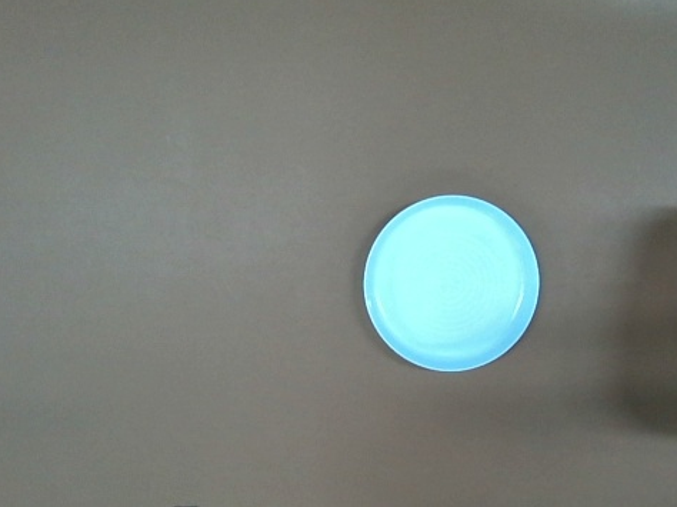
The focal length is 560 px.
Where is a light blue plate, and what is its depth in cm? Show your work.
Pixel: (452, 283)
Edge pixels: (389, 346), (515, 220)
Apparent size = √((515 - 389)² + (346 - 220)²) = 178 px
Physical size ≈ 18.8 cm
Distance from the camera = focal length · physical size / apparent size = 560 · 18.8 / 178 = 59.1 cm
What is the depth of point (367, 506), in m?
0.631
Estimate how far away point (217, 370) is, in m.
0.607
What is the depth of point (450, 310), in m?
0.604
